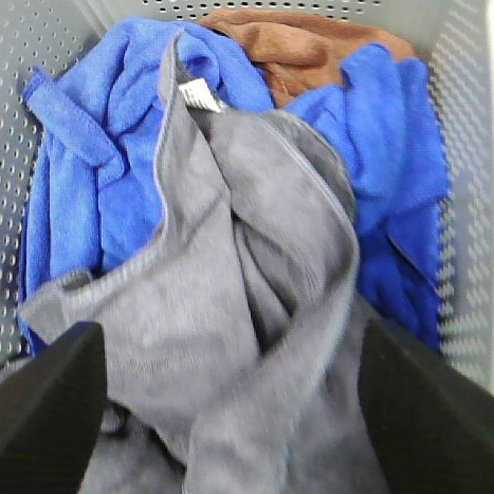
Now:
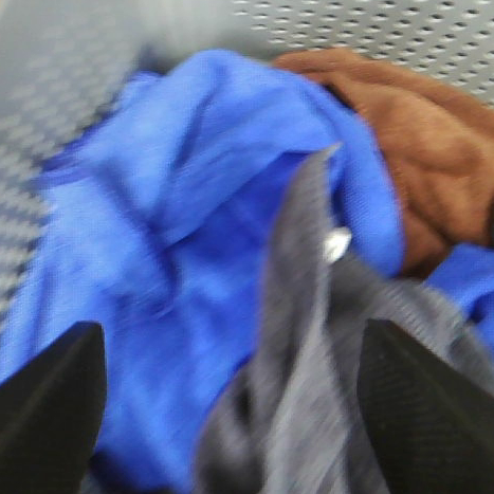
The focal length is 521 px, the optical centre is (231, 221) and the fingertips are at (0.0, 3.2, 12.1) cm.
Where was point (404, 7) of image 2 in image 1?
out of view
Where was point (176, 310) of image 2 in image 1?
[129, 170]
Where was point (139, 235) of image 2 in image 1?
[89, 121]
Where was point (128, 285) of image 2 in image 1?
[93, 156]
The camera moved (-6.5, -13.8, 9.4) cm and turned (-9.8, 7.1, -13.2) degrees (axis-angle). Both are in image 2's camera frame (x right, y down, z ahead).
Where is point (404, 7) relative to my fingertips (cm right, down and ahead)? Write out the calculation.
In image 1: out of view, so can't triangulate
Depth by eye ≈ 21.7 cm
Right of the camera ≈ 7.1 cm
Down from the camera ≈ -8.8 cm
Offset = (right, down, depth) − fingertips = (7.1, -8.8, 21.7) − (0.0, 3.2, 12.1) = (7.1, -12.0, 9.6) cm
Would the fingertips close on that exact spot? no
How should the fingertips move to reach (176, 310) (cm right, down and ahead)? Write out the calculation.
In image 1: (129, 170)
Lens distortion: small
Without the rotation = (129, 170) rotated by (9.8, -7.1, 13.2) degrees = (82, 43)
Parallax in y = 43 − 310 = -267 px
Pixels from centre = 43 − 221 = -178 px
Depth = (focal length × move down − pixels from centre × move ahead) ÷ parallax = (521 × (-13.8) − (-178) × 9.4) ÷ (-267) = (-7189.8 − (-1673.2)) ÷ (-267) = -5516.6 ÷ (-267) = 20.7 cm
Right of the camera = (x − centre x) × depth ÷ focal length = (176 − 231) × 20.7 ÷ 521 = -2.2 cm
Down from the camera = (y − centre y) × depth ÷ focal length = (310 − 221) × 20.7 ÷ 521 = 3.5 cm
Offset = (right, down, depth) − fingertips = (-2.2, 3.5, 20.7) − (0.0, 3.2, 12.1) = (-2.2, 0.3, 8.6) cm
Would the fingertips close on that exact spot? no
